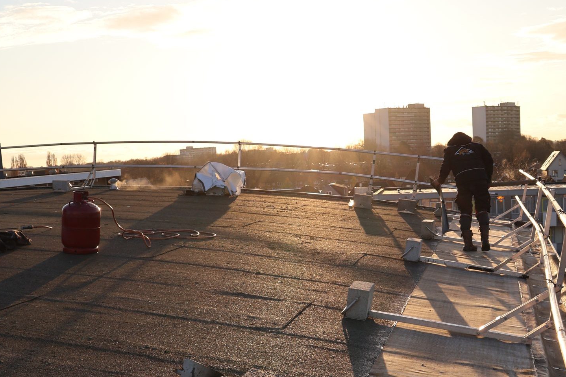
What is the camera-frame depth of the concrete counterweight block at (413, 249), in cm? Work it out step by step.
Edge pixels: (412, 237), (412, 262)
Real size parallel to the image plane ≈ 32.3 cm
Apparent size = 262 - 237 = 25 px
Focal length ≈ 580 px
Depth = focal length × real size / apparent size = 580 × 32.3 / 25 = 749.4 cm
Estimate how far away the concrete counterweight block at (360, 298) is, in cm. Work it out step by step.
Edge pixels: (363, 281), (353, 319)
Real size parallel to the image plane ≈ 35.6 cm
Apparent size = √((363 - 353)² + (319 - 281)²) = 39 px
Depth = focal length × real size / apparent size = 580 × 35.6 / 39 = 529.4 cm
